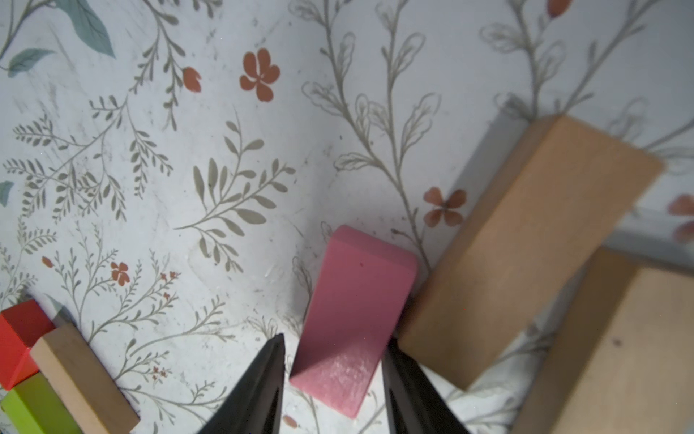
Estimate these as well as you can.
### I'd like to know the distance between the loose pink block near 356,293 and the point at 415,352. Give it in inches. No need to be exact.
1 in.

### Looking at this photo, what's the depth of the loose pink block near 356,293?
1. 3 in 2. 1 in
1

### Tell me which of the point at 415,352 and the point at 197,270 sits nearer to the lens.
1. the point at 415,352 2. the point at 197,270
1

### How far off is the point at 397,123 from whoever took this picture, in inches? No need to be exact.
3 in.

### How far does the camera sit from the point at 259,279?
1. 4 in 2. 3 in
1

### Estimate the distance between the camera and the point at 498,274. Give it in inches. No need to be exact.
3 in.

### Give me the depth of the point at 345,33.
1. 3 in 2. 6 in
1

